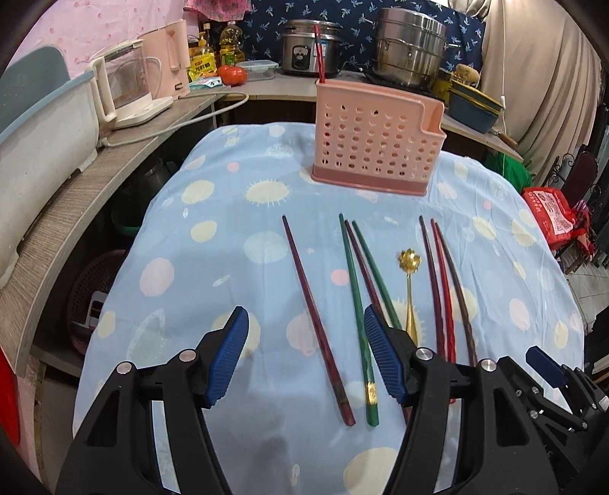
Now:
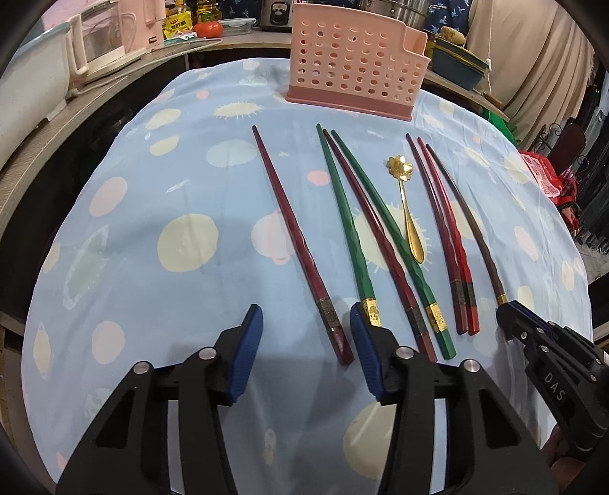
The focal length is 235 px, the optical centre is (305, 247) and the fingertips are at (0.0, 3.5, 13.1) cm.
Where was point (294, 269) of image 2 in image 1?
[317, 359]
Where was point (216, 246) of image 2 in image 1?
[259, 339]
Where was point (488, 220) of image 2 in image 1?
[483, 300]
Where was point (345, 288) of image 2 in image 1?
[353, 375]
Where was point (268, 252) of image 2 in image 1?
[299, 346]
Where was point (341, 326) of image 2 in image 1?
[348, 402]
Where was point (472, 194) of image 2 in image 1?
[473, 274]
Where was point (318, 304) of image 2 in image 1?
[333, 386]
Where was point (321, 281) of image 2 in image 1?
[337, 369]
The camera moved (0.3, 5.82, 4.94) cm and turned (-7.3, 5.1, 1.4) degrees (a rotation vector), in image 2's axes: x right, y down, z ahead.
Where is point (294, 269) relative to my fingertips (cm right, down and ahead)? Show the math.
Same point in image 1: (317, 359)
Lens distortion: too large to triangulate
Depth by eye: about 14.5 cm
Right of the camera = (x - centre x) * depth / focal length = (294 - 305) * 14.5 / 235 = -0.7 cm
Down from the camera = (y - centre y) * depth / focal length = (269 - 247) * 14.5 / 235 = 1.4 cm
Offset = (right, down, depth) - fingertips = (-0.7, 1.4, 14.5) - (0.0, 3.5, 13.1) = (-0.7, -2.1, 1.4) cm
Would closing now pinch that exact spot? no
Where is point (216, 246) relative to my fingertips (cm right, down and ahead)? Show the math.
Same point in image 1: (259, 339)
Lens distortion: too large to triangulate
Depth by eye: about 14.7 cm
Right of the camera: about -5.9 cm
Down from the camera: about 0.0 cm
Offset = (right, down, depth) - fingertips = (-5.9, 0.0, 14.7) - (0.0, 3.5, 13.1) = (-5.9, -3.5, 1.6) cm
Would closing now pinch that exact spot? no
